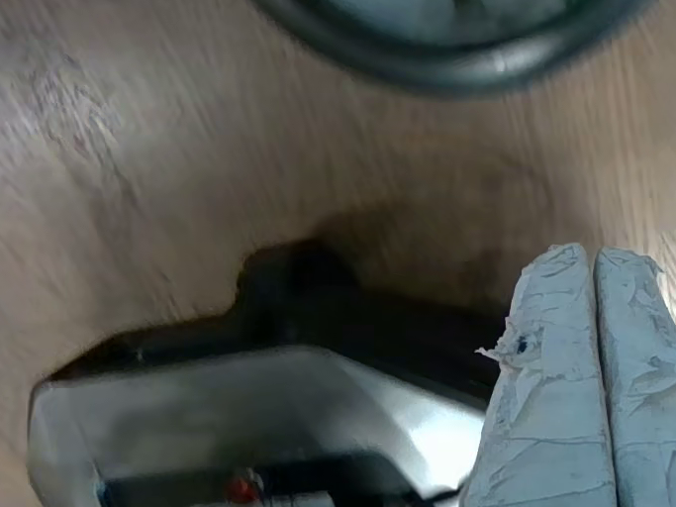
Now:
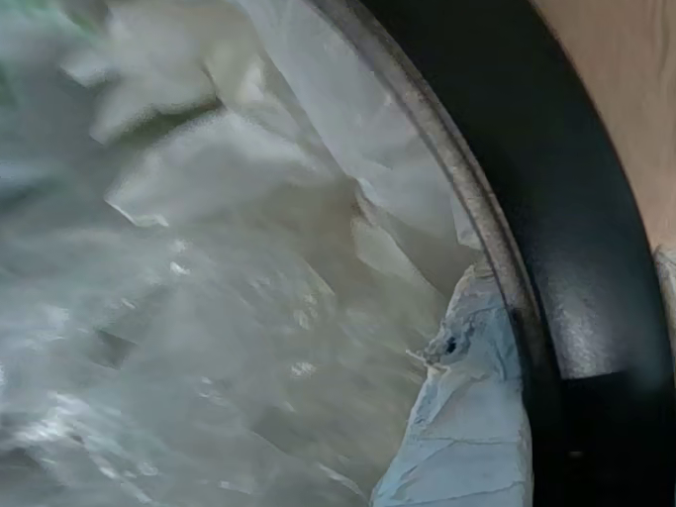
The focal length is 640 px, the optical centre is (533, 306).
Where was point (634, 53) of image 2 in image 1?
out of view
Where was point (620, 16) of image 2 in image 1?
out of view
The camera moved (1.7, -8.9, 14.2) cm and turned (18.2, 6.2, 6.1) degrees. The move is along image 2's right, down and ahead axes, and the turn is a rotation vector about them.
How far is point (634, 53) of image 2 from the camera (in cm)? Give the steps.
In image 1: out of view, so can't triangulate
Estimated depth ≈ 41.7 cm
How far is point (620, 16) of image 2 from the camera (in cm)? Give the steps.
In image 1: out of view, so can't triangulate
Estimated depth ≈ 41.3 cm
